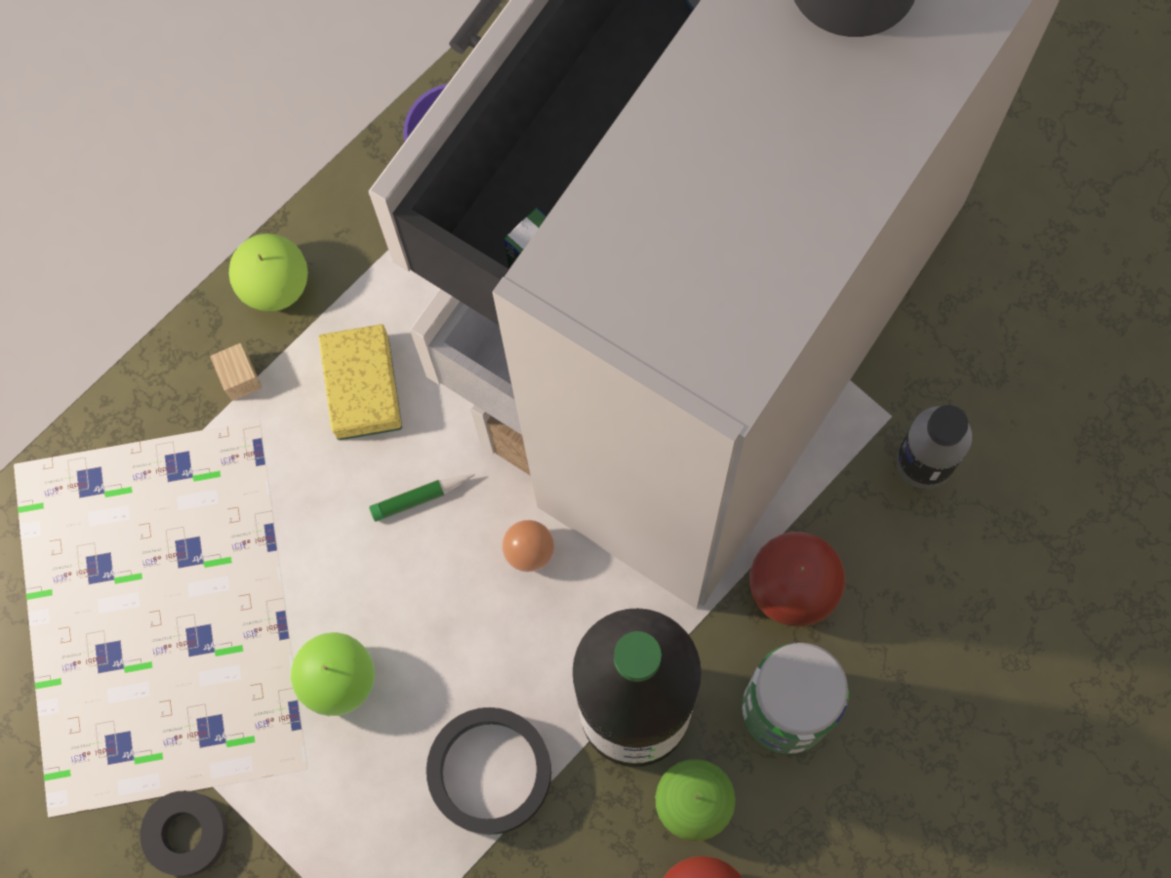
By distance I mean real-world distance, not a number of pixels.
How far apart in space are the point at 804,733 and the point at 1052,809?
25.0 centimetres

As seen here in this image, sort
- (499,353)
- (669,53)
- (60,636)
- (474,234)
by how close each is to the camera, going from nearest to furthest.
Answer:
(669,53), (474,234), (499,353), (60,636)

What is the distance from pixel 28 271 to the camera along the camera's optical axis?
2.481 meters

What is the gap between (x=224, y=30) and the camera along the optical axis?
257.5 centimetres

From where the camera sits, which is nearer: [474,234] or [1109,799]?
[474,234]

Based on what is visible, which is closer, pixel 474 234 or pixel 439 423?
pixel 474 234

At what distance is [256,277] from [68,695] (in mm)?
375

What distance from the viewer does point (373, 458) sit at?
1487 mm

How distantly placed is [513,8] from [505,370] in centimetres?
38.1

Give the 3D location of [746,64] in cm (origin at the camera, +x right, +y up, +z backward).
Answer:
(9.2, 21.3, -100.7)

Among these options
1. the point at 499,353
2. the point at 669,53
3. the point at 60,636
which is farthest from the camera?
the point at 60,636

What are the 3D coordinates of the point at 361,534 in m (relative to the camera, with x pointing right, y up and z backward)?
(-0.186, -0.079, -1.470)

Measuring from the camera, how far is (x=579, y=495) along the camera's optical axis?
4.340 feet

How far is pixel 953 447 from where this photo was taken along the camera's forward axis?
138.0cm

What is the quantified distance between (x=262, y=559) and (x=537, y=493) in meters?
0.241

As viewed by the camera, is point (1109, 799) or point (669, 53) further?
point (1109, 799)

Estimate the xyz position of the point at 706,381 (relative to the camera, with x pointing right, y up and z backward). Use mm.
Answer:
(65, 31, -957)

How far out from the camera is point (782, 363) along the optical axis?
95.9 cm

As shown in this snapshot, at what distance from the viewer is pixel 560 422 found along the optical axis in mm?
1152

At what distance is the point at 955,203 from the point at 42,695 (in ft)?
2.770

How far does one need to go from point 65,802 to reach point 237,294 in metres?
0.438

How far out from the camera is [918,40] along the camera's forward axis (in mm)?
1009

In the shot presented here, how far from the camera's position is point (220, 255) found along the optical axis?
248.2cm
